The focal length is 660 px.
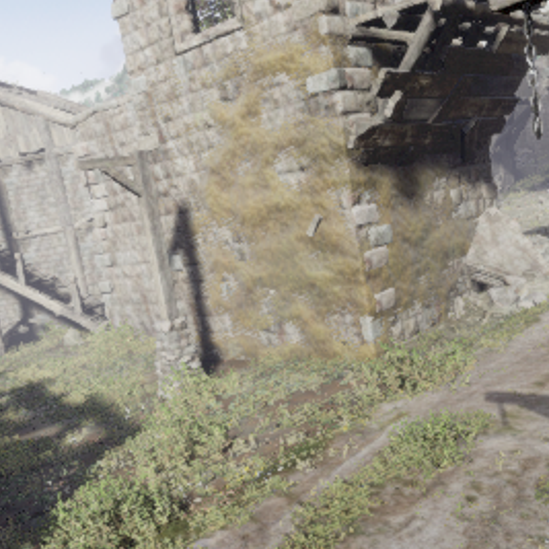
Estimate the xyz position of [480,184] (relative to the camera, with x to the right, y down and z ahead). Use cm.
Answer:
(507, -217, 1606)

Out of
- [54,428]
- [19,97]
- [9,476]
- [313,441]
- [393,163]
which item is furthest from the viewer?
[19,97]

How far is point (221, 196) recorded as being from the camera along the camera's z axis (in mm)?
14749

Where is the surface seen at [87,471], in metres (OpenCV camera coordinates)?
(-3.13, 3.36, 11.08)

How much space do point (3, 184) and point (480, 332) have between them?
20.8 metres

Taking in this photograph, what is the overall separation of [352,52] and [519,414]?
730 centimetres

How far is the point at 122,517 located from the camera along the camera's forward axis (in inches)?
326

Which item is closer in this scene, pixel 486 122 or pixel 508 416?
pixel 508 416

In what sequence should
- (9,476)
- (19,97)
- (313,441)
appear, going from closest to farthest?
(313,441) < (9,476) < (19,97)

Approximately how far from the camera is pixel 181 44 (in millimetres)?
14618

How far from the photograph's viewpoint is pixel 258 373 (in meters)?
13.7

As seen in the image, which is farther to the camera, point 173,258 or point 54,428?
point 173,258

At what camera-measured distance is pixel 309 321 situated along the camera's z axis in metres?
13.7

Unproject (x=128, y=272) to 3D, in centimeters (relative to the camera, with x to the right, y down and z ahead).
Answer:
(-435, 1, 2020)

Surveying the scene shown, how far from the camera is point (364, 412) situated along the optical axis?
33.1ft

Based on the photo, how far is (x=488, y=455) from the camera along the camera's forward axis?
787cm

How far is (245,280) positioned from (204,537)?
789cm

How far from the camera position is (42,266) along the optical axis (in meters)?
27.0

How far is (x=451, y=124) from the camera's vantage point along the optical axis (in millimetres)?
13848

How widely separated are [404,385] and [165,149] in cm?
818

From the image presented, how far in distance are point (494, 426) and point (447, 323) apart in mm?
5835

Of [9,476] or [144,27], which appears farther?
[144,27]

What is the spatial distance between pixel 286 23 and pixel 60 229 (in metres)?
16.7
